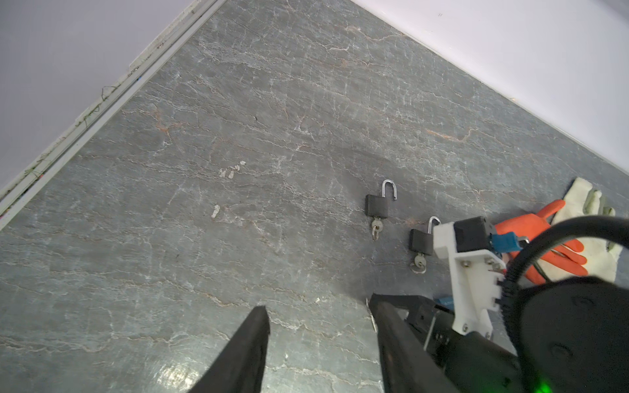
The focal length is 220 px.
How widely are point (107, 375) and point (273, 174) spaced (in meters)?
0.248

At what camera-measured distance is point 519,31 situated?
41.7cm

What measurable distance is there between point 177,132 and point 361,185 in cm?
26.2

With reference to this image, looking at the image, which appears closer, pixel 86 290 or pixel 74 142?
pixel 86 290

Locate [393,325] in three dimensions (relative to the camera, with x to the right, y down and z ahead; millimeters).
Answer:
(27, 44, 79)

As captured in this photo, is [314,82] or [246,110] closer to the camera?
[246,110]

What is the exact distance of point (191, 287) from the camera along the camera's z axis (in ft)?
0.797

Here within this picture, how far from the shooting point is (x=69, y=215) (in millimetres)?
236

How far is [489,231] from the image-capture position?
0.193 m

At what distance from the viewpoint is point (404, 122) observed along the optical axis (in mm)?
389

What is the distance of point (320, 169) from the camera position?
0.323m

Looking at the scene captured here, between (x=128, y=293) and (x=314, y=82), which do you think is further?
(x=314, y=82)

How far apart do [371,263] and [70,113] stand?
0.401 metres

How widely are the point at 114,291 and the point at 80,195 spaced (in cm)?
10.8

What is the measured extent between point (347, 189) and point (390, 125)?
0.143 metres

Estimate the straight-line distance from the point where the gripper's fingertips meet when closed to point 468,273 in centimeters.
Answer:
16.9

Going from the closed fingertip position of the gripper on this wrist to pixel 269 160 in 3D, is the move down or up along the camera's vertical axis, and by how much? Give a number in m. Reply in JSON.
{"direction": "up", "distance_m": 0.094}

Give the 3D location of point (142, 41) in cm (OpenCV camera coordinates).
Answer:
(-24.1, -19.5, 30.1)

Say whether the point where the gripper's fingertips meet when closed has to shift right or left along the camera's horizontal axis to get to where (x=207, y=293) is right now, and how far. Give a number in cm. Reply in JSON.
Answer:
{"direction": "left", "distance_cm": 12.2}

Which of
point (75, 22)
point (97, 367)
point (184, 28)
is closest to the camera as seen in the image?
point (97, 367)

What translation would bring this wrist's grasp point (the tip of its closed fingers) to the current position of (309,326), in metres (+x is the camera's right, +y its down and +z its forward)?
(-0.010, 0.094, 0.165)

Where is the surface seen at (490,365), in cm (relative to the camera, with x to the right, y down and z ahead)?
(11.4, 10.6, 14.5)

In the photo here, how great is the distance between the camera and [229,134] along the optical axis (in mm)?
306

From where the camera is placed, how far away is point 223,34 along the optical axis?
1.160 ft

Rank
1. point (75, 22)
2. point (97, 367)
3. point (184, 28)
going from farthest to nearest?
point (184, 28)
point (75, 22)
point (97, 367)

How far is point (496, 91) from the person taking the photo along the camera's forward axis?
48.3cm

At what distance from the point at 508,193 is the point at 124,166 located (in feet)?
1.942
